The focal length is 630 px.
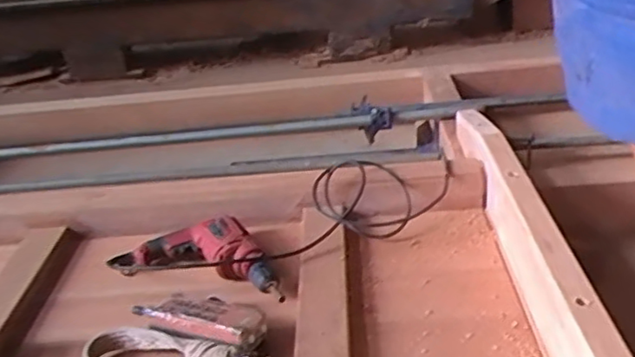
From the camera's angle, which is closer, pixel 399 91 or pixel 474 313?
pixel 474 313

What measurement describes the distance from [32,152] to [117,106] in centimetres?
26.4

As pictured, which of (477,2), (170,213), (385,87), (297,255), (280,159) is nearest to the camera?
(297,255)

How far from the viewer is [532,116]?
5.237ft

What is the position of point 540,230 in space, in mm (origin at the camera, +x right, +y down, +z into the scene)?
(318, 74, 904)

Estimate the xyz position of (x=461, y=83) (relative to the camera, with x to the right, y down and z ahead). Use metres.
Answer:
(0.405, -0.268, 1.783)

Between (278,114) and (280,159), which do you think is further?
(278,114)

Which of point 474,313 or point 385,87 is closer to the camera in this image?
point 474,313

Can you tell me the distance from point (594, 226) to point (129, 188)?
0.890 metres

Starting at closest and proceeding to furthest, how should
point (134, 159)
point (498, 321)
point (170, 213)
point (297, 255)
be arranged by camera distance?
point (498, 321) < point (297, 255) < point (170, 213) < point (134, 159)

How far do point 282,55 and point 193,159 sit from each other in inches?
39.16

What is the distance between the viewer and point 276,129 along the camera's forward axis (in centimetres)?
159.1

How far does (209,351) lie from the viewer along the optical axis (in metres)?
0.811

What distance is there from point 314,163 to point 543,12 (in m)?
1.602

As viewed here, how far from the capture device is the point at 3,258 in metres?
1.061

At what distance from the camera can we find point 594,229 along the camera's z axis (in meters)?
1.247

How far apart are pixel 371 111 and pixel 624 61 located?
1317mm

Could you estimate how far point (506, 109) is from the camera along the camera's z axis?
158.8 cm

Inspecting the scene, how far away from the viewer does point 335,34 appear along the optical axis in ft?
7.988

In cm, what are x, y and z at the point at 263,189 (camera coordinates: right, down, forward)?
(-9.9, 2.0, 114.9)

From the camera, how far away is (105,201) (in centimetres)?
110.4

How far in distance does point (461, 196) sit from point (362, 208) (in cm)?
18.8

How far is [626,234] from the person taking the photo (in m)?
1.250
